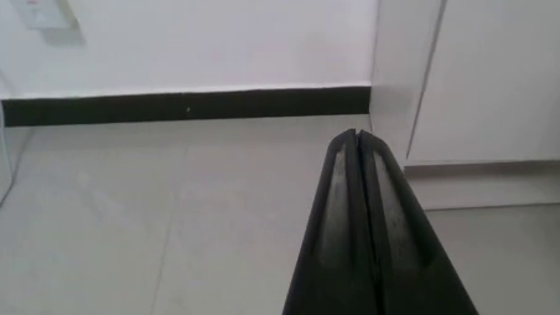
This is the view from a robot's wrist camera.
Operator: Seen from the camera, which is farther off, pixel (154, 97) or pixel (133, 8)?
Robot: I think pixel (154, 97).
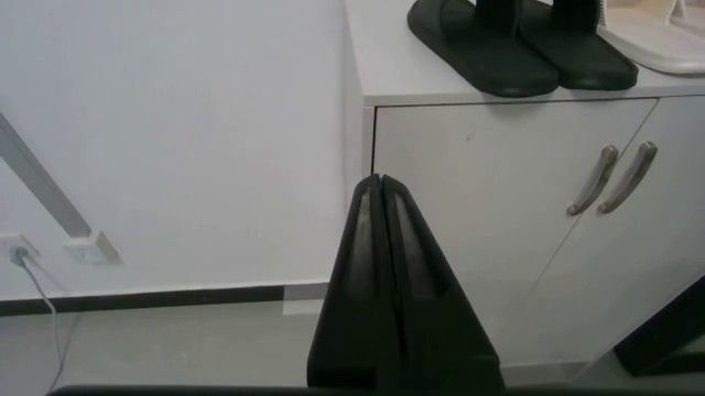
Operator: Seen from the camera, which is farther off, pixel (659, 234) or pixel (162, 299)?
Robot: I think pixel (162, 299).
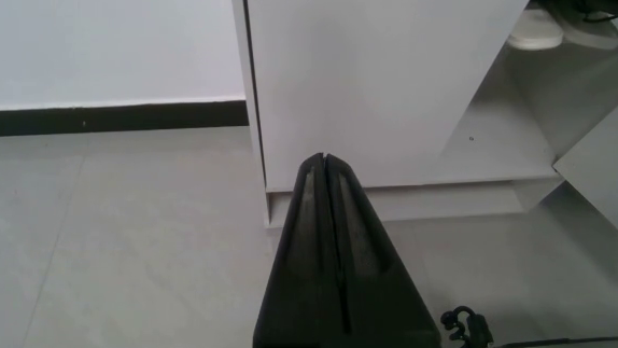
Operator: Seen from the camera, which is farther off, pixel (44, 205) or pixel (603, 21)?
Robot: I think pixel (44, 205).
